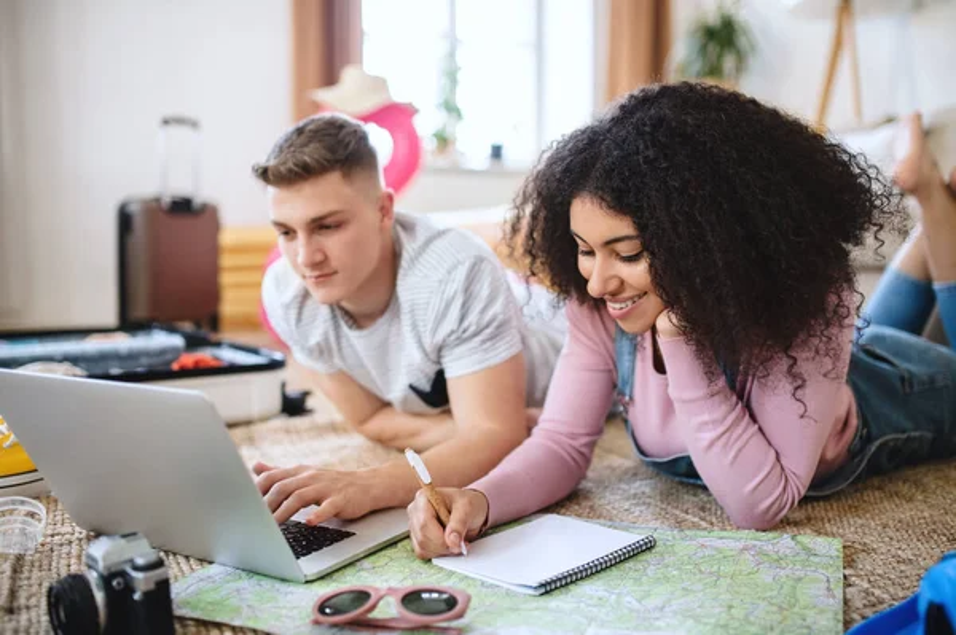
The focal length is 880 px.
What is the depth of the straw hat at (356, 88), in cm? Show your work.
Edge pixels: (319, 107), (383, 77)
Physical span ≈ 21.9 cm
Apparent span = √((383 - 319)² + (107 - 77)²) = 71 px
Depth = focal length · physical span / apparent span = 880 · 21.9 / 71 = 271.4 cm
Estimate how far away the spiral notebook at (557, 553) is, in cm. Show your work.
Edge pixels: (433, 563), (655, 540)
Physical span ≈ 23.0 cm
Apparent span = √((655 - 433)² + (563 - 540)²) = 223 px
Depth = focal length · physical span / apparent span = 880 · 23.0 / 223 = 90.8 cm
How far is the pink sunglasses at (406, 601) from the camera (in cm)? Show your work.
Edge pixels: (312, 608), (469, 606)
Physical span ≈ 13.2 cm
Apparent span = √((469 - 312)² + (608 - 606)²) = 157 px
Depth = focal length · physical span / apparent span = 880 · 13.2 / 157 = 74.0 cm
